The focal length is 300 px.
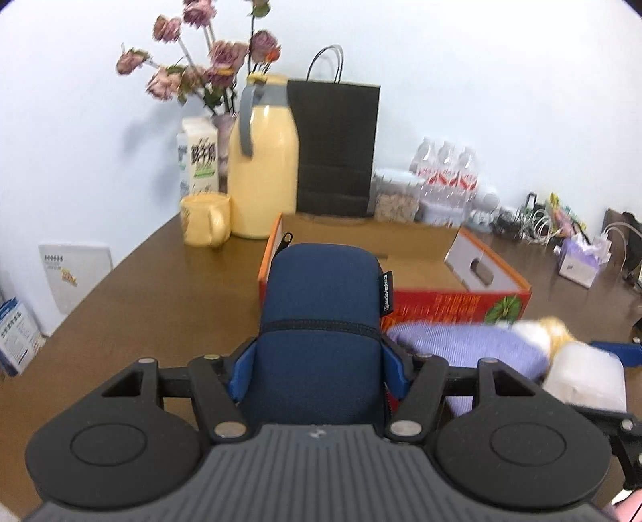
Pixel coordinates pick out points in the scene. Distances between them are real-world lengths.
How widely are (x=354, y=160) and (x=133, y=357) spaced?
580 mm

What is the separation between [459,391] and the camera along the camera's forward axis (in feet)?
0.298

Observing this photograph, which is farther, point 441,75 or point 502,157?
point 502,157

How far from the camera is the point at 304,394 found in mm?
114

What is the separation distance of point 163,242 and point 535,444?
599mm

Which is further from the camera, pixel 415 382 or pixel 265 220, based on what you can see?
pixel 265 220

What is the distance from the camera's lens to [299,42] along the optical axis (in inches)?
23.78

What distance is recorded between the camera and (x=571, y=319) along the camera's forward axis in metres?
0.379

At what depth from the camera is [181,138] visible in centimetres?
55.6

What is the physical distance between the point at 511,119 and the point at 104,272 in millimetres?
1433

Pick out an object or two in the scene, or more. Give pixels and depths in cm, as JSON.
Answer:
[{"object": "brown table", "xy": [160, 289], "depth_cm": 38.2}, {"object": "navy fabric zip pouch", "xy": [321, 305], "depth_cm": 13.4}]

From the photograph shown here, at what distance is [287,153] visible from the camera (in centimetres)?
52.9

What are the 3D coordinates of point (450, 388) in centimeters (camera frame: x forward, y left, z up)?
(9.2, -4.6, -4.2)

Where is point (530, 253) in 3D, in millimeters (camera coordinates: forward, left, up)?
(644, -552, 38)

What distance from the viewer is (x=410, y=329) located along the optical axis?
27.2 centimetres

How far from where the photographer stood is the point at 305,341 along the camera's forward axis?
0.124 meters

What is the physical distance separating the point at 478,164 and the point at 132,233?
1.082 m

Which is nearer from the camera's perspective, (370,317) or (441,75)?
(370,317)
